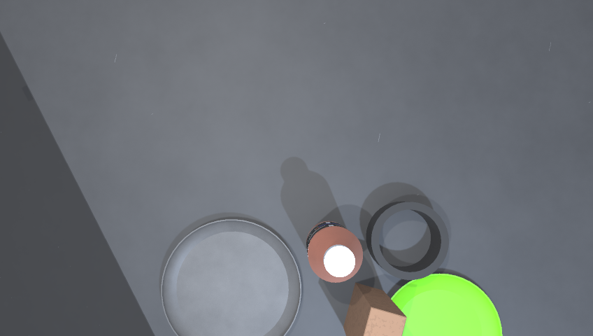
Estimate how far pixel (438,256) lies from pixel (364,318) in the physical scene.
139 mm
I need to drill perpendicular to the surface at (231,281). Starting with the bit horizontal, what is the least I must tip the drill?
90 deg
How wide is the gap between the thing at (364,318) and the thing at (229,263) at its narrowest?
63 mm
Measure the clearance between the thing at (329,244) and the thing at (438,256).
20 mm
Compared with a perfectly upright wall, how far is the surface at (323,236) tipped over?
25 deg
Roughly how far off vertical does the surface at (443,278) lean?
60 deg
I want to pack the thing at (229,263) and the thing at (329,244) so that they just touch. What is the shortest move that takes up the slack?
19 mm
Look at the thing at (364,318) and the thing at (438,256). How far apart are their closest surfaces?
26 mm
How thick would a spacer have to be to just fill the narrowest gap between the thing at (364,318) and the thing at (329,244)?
32 mm
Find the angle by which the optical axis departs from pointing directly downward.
3 deg
